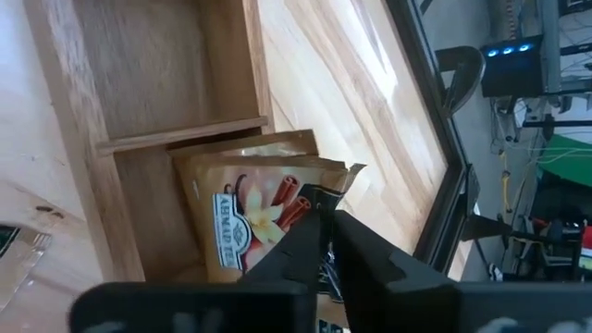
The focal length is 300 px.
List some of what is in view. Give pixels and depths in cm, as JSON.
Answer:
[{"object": "beige sachet", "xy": [246, 217], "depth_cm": 12.3}]

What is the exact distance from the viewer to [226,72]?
0.490ft

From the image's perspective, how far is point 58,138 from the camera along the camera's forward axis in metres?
0.13

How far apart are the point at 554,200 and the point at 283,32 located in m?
4.91

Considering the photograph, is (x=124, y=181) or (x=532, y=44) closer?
(x=124, y=181)

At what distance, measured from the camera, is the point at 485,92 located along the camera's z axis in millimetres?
3030

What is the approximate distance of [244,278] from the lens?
6.1cm

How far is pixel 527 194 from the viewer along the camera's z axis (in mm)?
3991

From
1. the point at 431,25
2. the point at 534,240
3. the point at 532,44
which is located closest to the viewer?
the point at 431,25

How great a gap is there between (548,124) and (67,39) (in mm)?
4598

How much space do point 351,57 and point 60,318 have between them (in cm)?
25.7

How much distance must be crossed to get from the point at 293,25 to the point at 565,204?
483.4cm

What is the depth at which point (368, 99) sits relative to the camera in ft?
0.92

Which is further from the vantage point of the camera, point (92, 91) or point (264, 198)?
point (264, 198)

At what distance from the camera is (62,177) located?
0.13 meters

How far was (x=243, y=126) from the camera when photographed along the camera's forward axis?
13.4 centimetres

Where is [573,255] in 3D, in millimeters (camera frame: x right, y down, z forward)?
(2923, 929, 3151)

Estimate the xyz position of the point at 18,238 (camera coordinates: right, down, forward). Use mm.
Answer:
(-113, 29, 121)
